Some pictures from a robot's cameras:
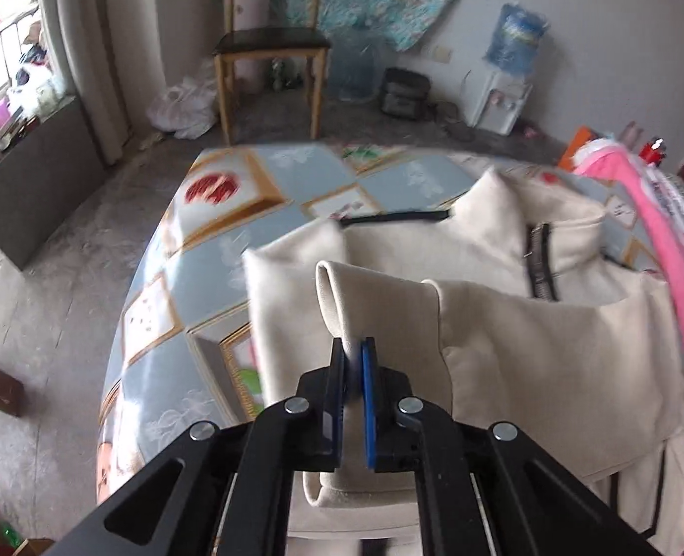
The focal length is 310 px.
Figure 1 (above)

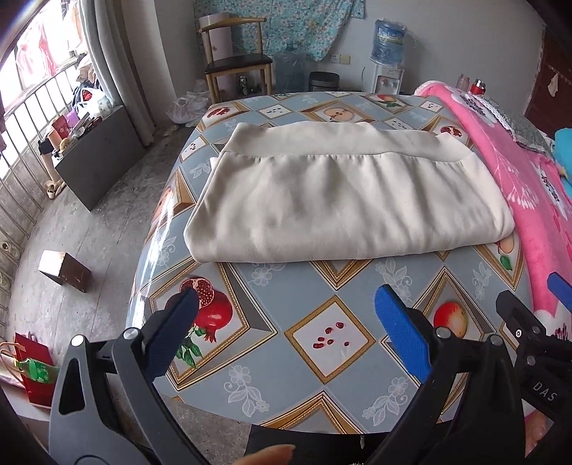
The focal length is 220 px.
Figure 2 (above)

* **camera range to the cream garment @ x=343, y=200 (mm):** 262
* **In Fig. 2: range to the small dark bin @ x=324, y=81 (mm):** 1341
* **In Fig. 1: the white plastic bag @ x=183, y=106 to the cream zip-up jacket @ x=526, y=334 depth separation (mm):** 843
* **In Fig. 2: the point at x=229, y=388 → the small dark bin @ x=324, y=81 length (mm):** 1730
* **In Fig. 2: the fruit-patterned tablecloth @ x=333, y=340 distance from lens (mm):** 192
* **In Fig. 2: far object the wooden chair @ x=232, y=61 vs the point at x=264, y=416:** wooden chair @ x=232, y=61
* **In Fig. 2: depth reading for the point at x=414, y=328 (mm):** 69
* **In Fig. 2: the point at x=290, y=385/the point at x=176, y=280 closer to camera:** point at x=290, y=385
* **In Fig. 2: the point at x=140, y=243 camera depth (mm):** 834
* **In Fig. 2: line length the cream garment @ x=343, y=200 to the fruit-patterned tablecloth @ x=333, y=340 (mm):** 161
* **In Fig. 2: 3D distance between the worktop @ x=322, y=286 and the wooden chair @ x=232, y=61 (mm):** 1473
